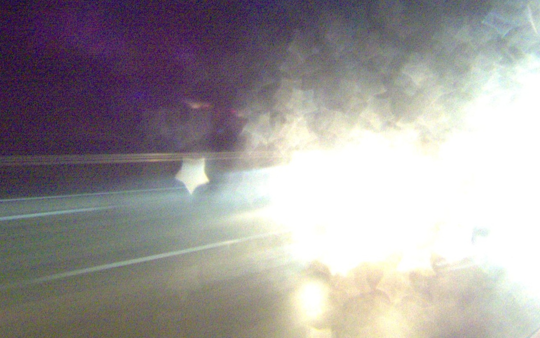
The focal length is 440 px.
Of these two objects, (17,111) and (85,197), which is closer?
(85,197)

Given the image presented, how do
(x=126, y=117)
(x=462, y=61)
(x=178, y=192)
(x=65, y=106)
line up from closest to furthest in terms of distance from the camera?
(x=178, y=192) → (x=65, y=106) → (x=126, y=117) → (x=462, y=61)

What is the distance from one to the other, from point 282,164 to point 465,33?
3959 centimetres

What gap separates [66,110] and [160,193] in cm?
1202

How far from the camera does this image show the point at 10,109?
1914 centimetres

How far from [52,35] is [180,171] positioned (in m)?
39.1

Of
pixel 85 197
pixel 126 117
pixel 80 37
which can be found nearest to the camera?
pixel 85 197

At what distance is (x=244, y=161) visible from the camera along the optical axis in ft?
69.7

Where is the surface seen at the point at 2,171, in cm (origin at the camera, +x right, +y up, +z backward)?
(-805, -7, -1283)

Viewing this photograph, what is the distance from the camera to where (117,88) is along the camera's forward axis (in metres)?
36.7

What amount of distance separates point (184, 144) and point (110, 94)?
17597 mm

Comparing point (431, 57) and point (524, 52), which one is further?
point (524, 52)

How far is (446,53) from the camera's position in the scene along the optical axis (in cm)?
5072

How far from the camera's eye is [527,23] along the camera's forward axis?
65.5 m

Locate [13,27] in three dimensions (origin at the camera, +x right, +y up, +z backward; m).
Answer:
(-11.02, 5.82, -17.88)

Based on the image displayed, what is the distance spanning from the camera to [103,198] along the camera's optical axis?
31.1 feet

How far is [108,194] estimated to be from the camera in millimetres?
10424

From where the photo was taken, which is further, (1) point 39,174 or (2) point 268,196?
(1) point 39,174

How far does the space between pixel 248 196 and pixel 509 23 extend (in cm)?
4924

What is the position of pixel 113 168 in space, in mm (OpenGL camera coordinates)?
(-6377, 28, -17530)

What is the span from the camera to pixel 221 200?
9.52 metres

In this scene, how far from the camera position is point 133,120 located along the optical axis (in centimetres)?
3845

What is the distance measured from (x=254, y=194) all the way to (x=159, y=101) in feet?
95.1
